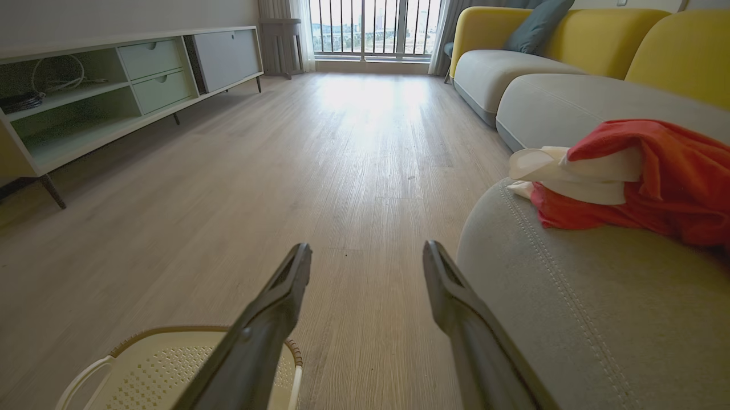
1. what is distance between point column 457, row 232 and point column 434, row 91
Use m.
2.036 m.
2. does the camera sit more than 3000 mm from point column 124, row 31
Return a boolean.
False
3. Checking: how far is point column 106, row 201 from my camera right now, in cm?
105.5 cm.
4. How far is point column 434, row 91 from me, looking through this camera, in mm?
2548 mm.
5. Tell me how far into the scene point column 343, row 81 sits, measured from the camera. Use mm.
3001 mm.
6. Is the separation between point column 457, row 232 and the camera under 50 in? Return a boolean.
True
